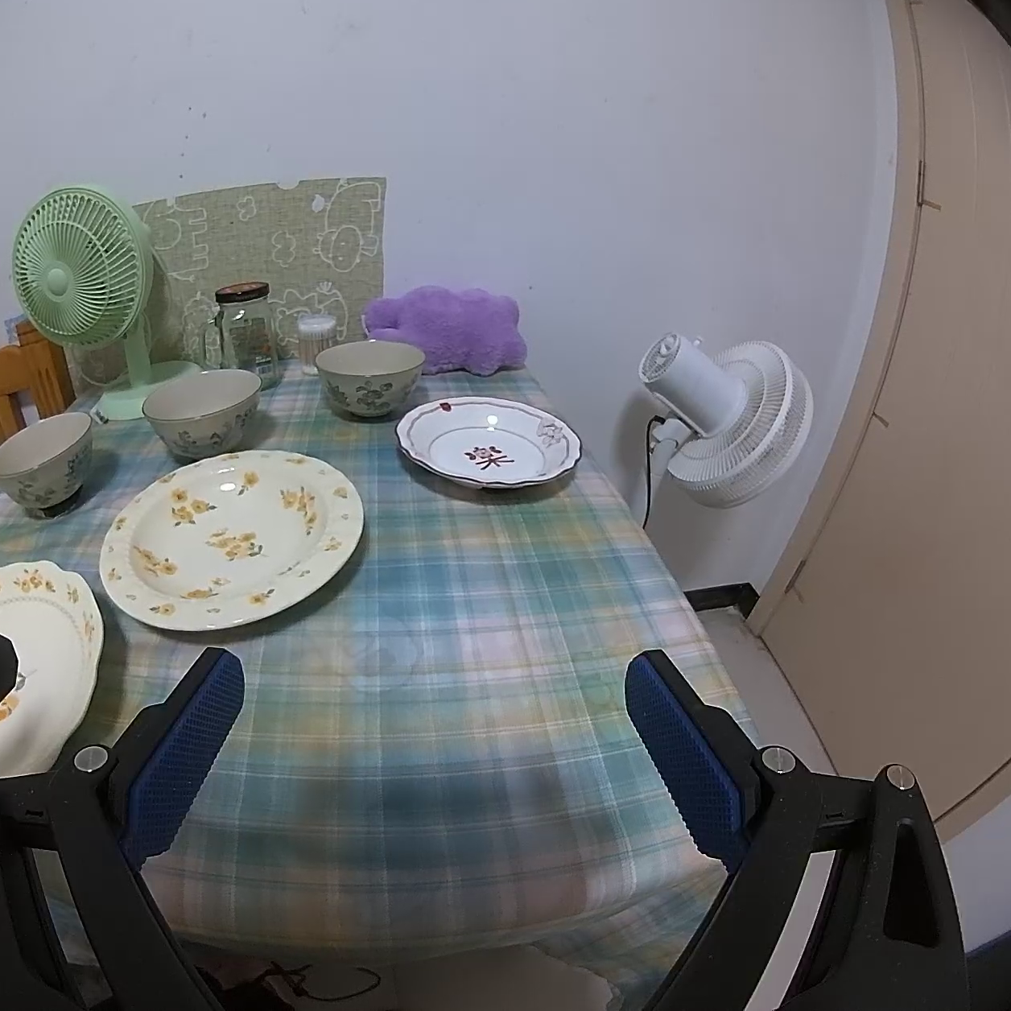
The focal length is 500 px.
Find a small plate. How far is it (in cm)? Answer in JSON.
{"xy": [484, 442], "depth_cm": 50.6}
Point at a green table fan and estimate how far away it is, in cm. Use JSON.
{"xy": [81, 249], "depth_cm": 38.3}
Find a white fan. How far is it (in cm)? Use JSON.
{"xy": [743, 406], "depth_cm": 61.8}
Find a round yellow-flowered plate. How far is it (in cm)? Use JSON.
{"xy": [229, 540], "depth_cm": 36.9}
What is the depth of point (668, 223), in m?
0.640
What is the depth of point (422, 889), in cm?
18.2
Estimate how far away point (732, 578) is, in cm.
120.5
